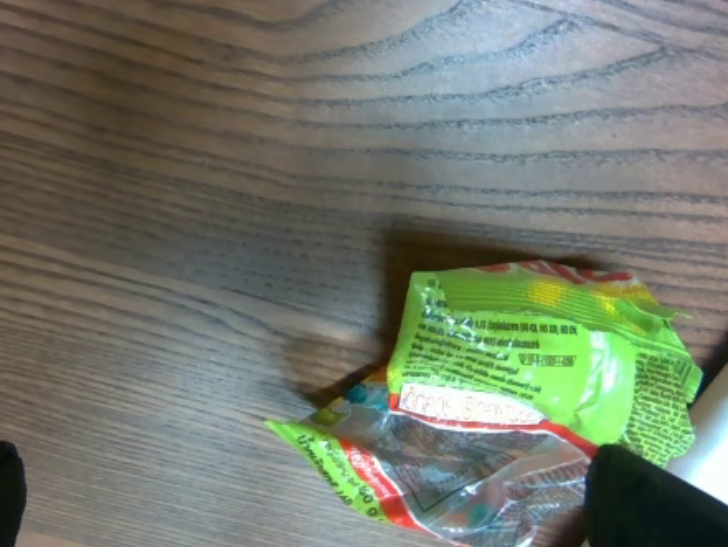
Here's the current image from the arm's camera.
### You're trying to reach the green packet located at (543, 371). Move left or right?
right

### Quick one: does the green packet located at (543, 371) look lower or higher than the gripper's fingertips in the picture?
higher

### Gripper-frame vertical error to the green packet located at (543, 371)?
down: 2.2 centimetres

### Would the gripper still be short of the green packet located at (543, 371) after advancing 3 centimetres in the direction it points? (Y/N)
Y

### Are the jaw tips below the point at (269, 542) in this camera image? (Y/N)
N

